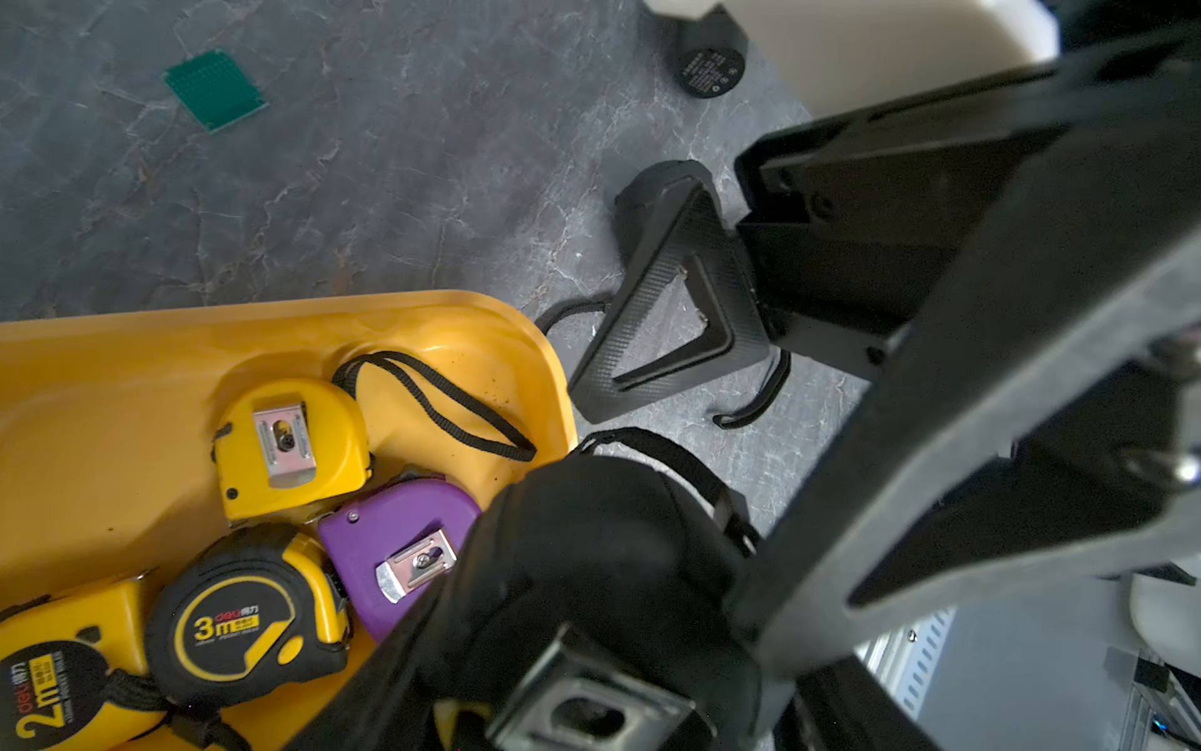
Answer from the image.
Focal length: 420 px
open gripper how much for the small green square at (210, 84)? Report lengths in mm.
30
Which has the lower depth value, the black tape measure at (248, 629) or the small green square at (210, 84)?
black tape measure
